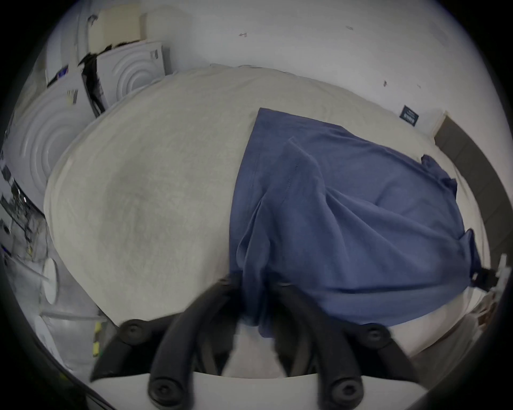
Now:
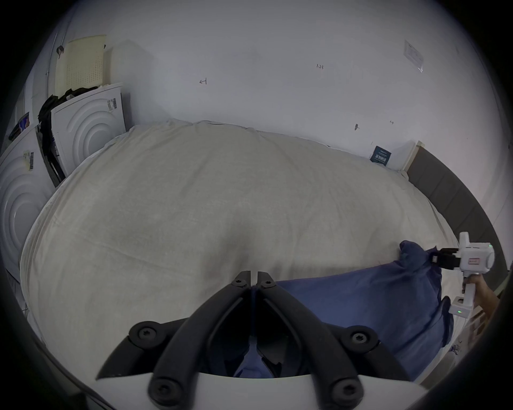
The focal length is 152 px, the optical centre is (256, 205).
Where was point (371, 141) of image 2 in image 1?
[400, 100]
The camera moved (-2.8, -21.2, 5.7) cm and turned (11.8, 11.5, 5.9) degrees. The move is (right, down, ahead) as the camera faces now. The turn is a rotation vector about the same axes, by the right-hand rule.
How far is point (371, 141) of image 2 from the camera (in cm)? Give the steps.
Match in image 1: (400, 100)
Lens distortion: too large to triangulate
Depth ≈ 78.9 cm
